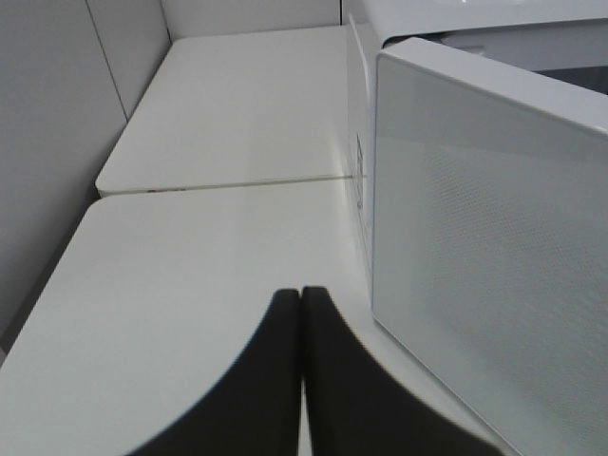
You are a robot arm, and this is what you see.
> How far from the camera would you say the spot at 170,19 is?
43.2 inches.
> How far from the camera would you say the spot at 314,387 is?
3.1 inches.
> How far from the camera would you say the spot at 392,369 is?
15.4 inches.
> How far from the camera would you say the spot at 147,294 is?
19.1 inches.
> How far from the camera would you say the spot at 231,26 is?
43.8 inches.
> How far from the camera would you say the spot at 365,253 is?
17.8 inches.
